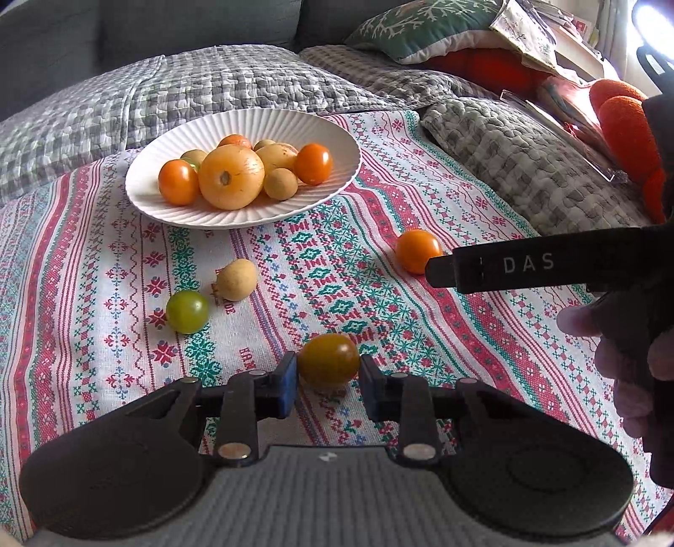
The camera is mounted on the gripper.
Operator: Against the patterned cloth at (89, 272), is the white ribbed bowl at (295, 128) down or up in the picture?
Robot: up
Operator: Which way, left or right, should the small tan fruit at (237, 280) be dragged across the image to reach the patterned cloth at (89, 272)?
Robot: left
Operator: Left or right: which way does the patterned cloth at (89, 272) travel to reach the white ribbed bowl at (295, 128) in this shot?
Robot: right
